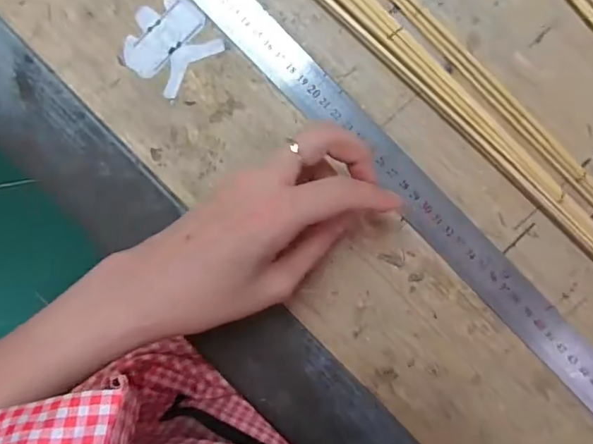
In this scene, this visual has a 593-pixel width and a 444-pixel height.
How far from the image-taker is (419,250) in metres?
0.318

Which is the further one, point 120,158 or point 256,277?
point 120,158

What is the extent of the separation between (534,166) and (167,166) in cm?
22.8

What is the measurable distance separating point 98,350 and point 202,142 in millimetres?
134

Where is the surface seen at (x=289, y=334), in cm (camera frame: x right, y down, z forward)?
(-0.4, 7.0, 32.9)

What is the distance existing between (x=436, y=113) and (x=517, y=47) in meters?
0.062

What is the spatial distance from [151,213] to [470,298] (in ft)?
0.680

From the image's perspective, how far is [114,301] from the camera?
260 mm

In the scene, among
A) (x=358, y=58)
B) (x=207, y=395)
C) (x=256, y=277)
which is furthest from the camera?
(x=207, y=395)

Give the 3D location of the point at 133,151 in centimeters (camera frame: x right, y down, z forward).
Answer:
(-10.2, -4.6, 32.2)

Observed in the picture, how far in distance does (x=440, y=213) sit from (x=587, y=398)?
147mm

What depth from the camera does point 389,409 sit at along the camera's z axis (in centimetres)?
33.2

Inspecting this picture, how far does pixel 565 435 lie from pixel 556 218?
136 mm

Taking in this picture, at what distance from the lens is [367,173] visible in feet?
0.888

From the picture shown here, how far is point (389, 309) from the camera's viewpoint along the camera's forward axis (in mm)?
326

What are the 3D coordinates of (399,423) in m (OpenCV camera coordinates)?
(0.065, 0.126, 0.332)

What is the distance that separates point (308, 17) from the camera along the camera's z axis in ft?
0.999

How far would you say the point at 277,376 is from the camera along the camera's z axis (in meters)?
0.331

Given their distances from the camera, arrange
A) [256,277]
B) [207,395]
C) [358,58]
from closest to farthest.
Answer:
1. [256,277]
2. [358,58]
3. [207,395]

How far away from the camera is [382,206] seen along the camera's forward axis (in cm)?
26.4

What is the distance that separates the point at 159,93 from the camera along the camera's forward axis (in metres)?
0.317

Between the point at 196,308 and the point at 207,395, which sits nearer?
the point at 196,308

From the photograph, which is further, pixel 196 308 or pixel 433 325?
pixel 433 325
